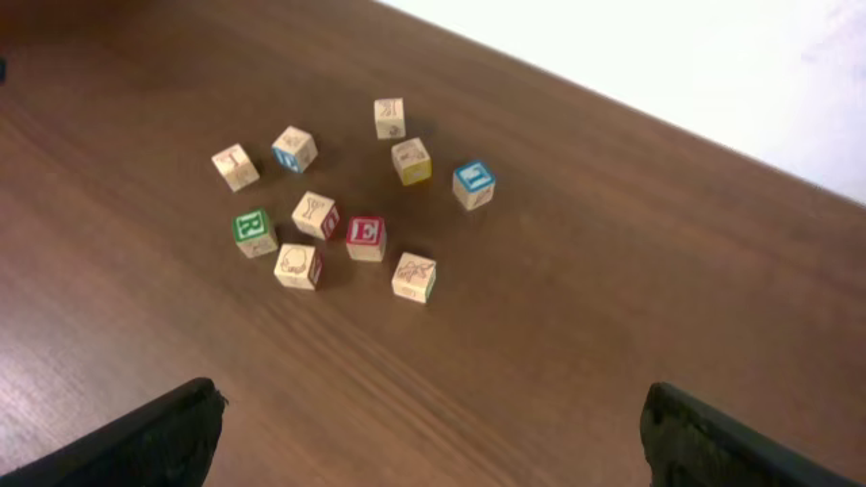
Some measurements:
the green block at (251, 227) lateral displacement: Left: 0.164 m.
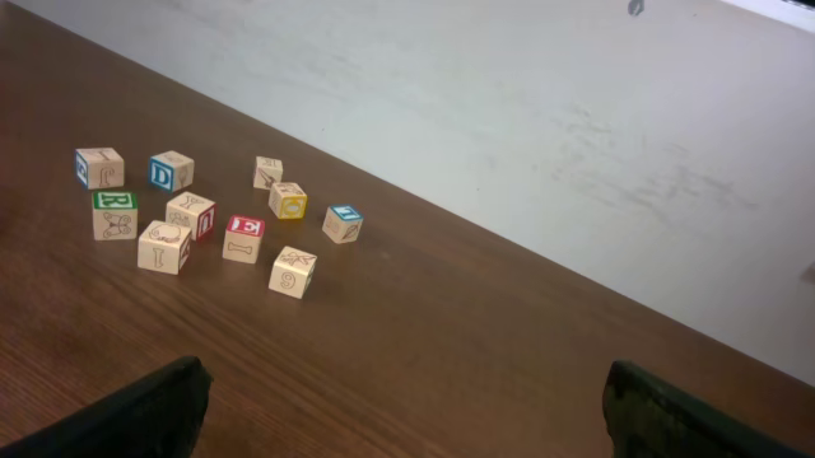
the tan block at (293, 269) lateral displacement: Left: 0.095 m.
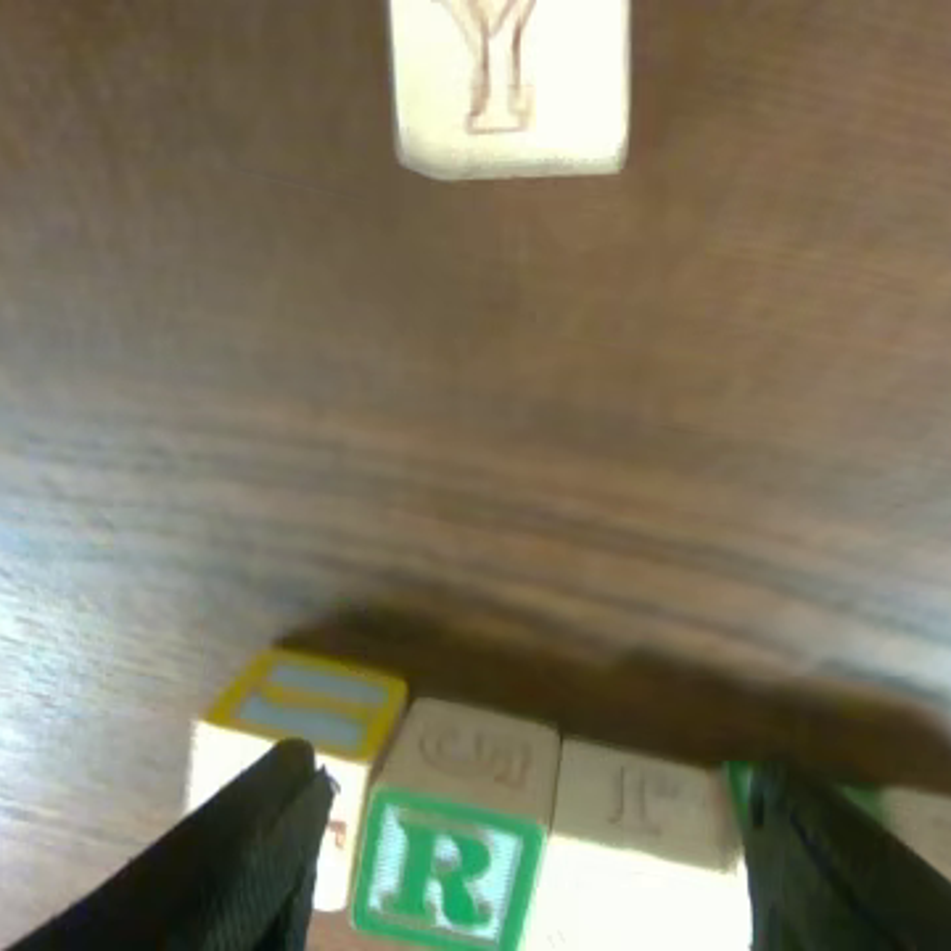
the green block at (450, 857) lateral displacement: Left: 0.013 m.
